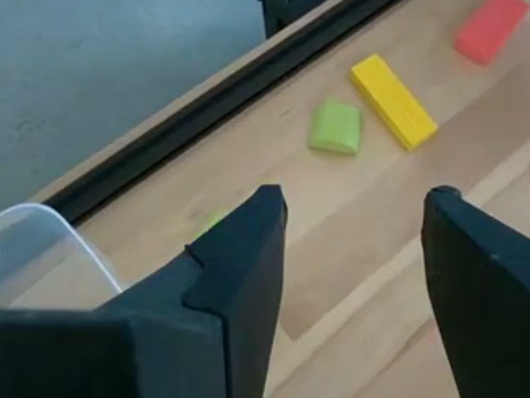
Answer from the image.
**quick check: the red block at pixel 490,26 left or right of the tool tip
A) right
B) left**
A)

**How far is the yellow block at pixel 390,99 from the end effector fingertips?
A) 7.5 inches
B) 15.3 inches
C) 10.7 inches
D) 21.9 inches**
C)

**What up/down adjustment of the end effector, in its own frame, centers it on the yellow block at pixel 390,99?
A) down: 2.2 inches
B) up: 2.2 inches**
A)

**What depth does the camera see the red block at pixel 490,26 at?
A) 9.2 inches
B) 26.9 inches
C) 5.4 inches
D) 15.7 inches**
D)

